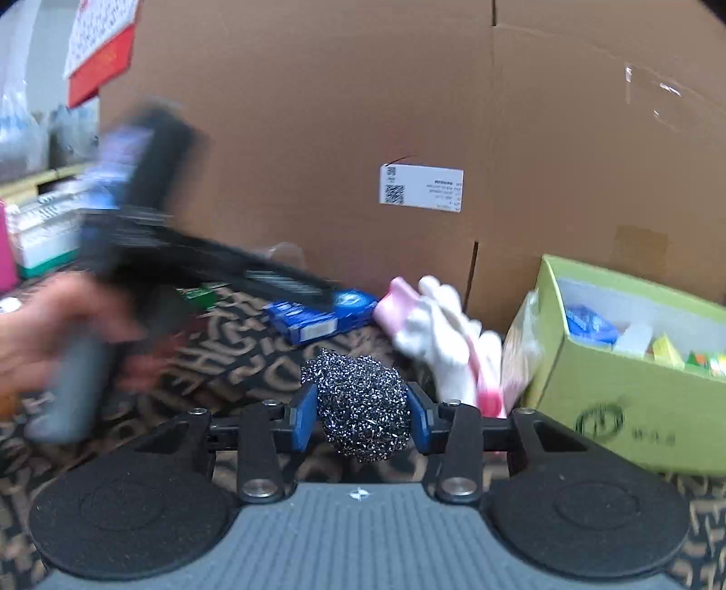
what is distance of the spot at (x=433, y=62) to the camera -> 0.269 m
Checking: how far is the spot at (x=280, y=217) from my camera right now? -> 0.401 m
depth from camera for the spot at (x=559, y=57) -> 0.222 m
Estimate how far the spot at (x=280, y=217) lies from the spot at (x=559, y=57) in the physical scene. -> 0.370 m
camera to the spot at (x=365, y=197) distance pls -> 0.357 m
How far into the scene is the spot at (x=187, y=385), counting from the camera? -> 0.227 m
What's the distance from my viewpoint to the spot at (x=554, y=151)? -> 0.270 m
